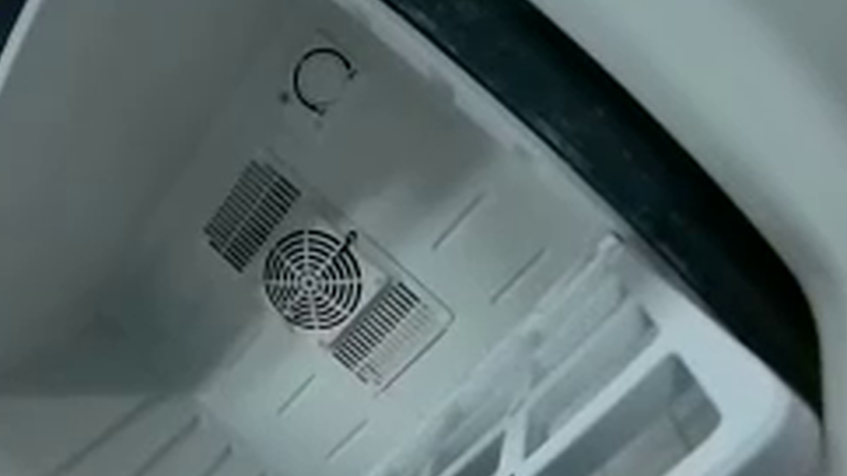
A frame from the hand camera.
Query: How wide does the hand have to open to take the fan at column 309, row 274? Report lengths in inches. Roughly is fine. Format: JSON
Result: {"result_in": 3}
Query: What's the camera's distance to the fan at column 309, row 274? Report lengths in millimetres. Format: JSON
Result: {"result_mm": 412}
